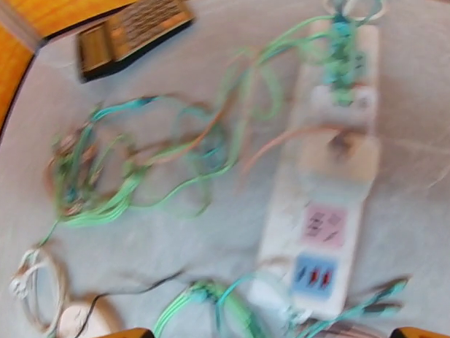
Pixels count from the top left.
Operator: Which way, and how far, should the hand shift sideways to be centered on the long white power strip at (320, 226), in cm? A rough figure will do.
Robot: right by 4 centimetres
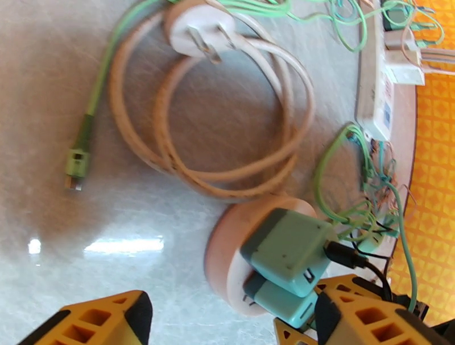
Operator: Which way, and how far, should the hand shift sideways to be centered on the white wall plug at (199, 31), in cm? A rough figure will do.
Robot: left by 2 centimetres
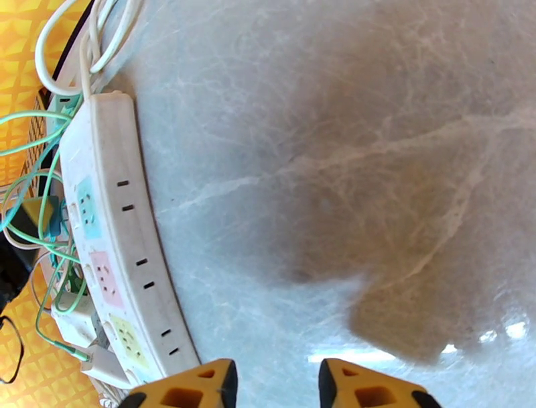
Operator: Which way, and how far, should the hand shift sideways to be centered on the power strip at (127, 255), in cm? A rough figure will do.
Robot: left by 8 centimetres
